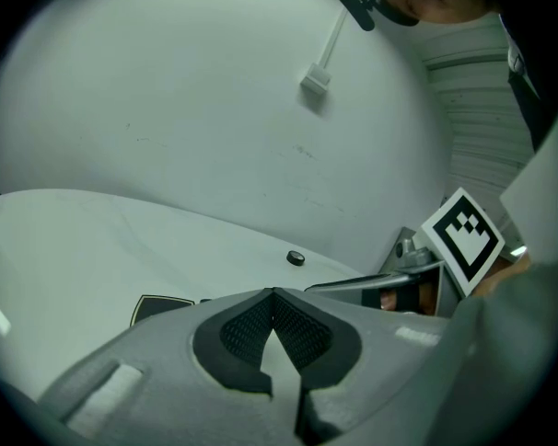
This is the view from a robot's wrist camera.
nearer item, the surface at [322, 158] vs the black square compact at [157, 308]:
The black square compact at [157, 308].
camera depth of the surface at [390, 147]:
57.7 centimetres.
farther from lens, the small round dark jar at [296, 257] or the surface at [344, 163]:
The surface at [344, 163].
depth reading for the surface at [220, 150]:
37.7 centimetres.
sensor-to-surface at [321, 169] distance:
50.2 centimetres.
